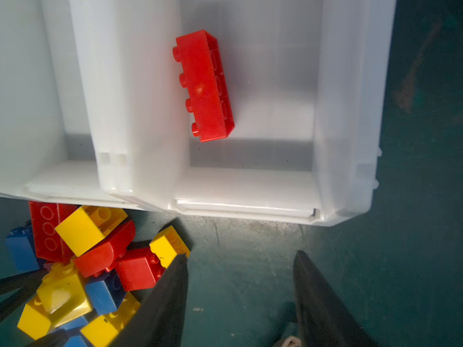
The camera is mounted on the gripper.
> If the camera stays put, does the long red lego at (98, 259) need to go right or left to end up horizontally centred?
Right
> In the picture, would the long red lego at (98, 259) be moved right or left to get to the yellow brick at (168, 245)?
Right
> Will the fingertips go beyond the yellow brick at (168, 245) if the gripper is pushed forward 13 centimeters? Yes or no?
Yes
